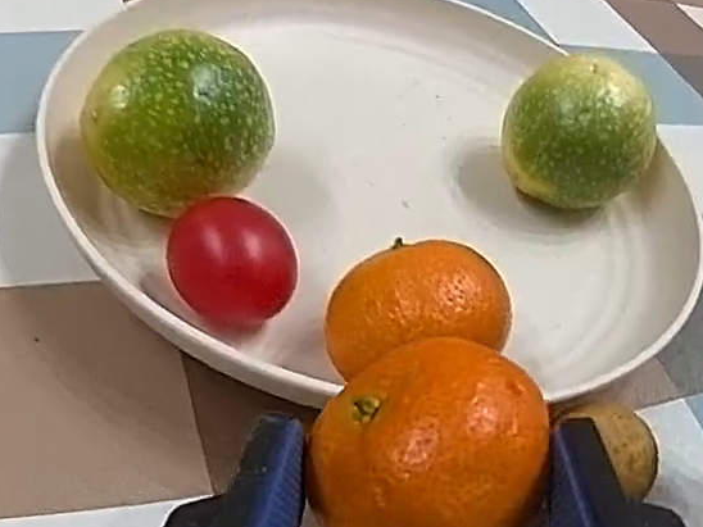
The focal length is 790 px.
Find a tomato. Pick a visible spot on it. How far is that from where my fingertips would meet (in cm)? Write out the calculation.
Where the fingertips would meet: pixel (424, 441), depth ≈ 13.1 cm
Tomato: pixel (232, 259), depth ≈ 19.8 cm
Forward = object depth - fingertip depth = 19.8 - 13.1 = 6.7 cm
Right of the fingertips ≈ -4.9 cm
Down from the fingertips ≈ -2.9 cm
Total distance = sqrt(forward^2 + right^2 + down^2) = sqrt(6.7^2 + (-4.9)^2 + (-2.9)^2) = 8.8 cm
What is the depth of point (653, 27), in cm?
48.7
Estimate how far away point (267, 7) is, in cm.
32.4
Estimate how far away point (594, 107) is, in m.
0.26
